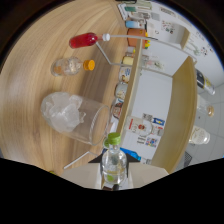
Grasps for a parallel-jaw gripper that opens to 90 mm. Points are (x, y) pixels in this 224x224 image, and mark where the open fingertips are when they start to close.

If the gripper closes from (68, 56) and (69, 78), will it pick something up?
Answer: No

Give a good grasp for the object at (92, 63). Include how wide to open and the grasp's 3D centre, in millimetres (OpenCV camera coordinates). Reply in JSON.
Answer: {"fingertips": [[77, 75], [78, 54]], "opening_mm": 39, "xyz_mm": [-60, -83, 128]}

